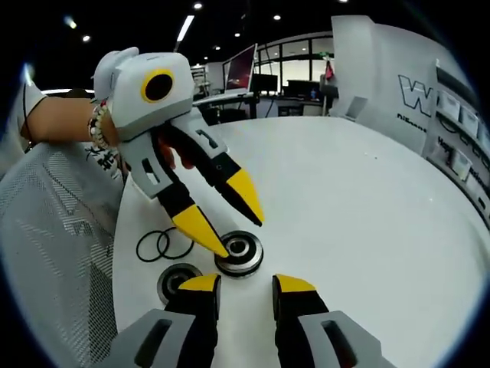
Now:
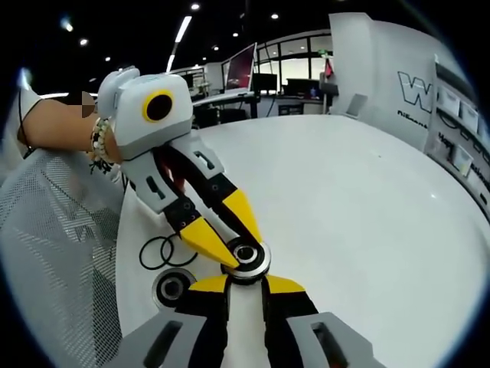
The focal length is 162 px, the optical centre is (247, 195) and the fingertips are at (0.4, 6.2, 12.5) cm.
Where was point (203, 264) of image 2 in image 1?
[197, 257]
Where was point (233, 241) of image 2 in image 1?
[226, 234]
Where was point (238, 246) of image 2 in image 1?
[231, 240]
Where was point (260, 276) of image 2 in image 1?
[251, 270]
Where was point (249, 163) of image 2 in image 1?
[247, 162]
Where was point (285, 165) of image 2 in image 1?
[282, 164]
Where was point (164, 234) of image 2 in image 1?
[160, 228]
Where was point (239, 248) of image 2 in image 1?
[232, 241]
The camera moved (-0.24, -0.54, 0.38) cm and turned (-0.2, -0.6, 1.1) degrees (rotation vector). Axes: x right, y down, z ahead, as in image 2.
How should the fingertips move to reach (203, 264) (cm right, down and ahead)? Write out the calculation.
In image 1: (197, 257)
Lens distortion: small
Without the rotation = (197, 257) rotated by (0.2, 0.6, -1.1) degrees = (200, 257)
Disparity in y = 257 - 264 = -7 px, too small to triangulate
Depth: about 14.1 cm
Right of the camera: about -4.2 cm
Down from the camera: about 6.5 cm
From the fingertips = (right, down, depth) - fingertips = (-4.2, 6.5, 14.1) - (0.4, 6.2, 12.5) = (-4.6, 0.3, 1.6) cm
Between the fingers? no
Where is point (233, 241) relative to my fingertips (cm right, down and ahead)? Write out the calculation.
In image 1: (226, 234)
Lens distortion: small
Without the rotation = (226, 234) rotated by (0.2, 0.6, -1.1) degrees = (228, 234)
Disparity in y = 234 - 241 = -7 px, too small to triangulate
Depth: about 13.8 cm
Right of the camera = (x - centre x) * depth / focal length = (233 - 247) * 13.8 / 162 = -1.2 cm
Down from the camera = (y - centre y) * depth / focal length = (241 - 195) * 13.8 / 162 = 3.9 cm
From the fingertips = (right, down, depth) - fingertips = (-1.2, 3.9, 13.8) - (0.4, 6.2, 12.5) = (-1.6, -2.3, 1.3) cm
Between the fingers? no
